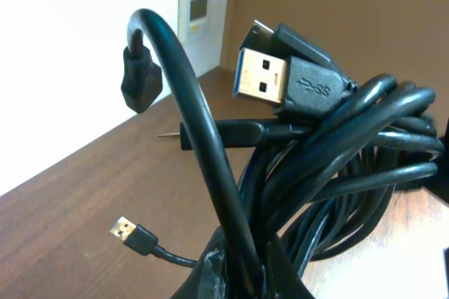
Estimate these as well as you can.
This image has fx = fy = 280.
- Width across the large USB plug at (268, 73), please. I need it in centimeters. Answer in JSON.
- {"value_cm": 2.1}
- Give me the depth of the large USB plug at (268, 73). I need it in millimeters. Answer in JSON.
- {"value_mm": 93}
